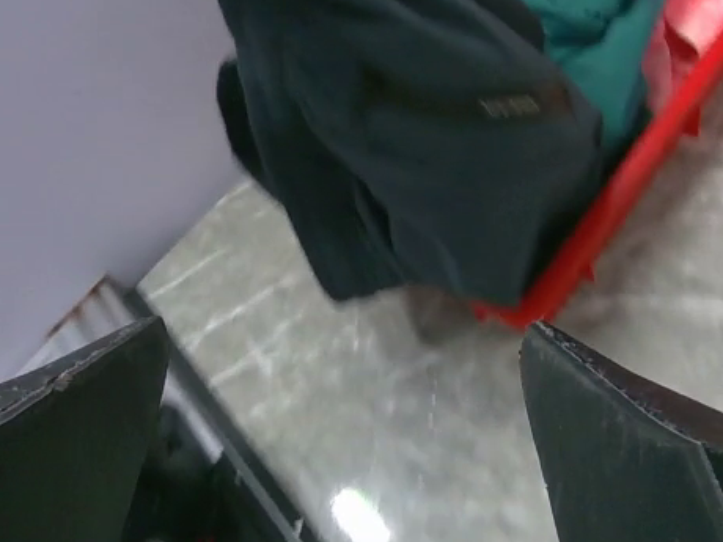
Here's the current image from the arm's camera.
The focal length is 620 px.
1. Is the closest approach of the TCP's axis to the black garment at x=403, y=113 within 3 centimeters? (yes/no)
No.
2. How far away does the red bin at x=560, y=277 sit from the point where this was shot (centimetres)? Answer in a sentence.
It's roughly 38.6 centimeters from the lens.
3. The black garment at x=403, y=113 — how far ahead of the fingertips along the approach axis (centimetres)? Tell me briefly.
Still 13.8 centimeters.
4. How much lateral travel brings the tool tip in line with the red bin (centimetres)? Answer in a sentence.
I'd say 12.9 centimeters to the right.
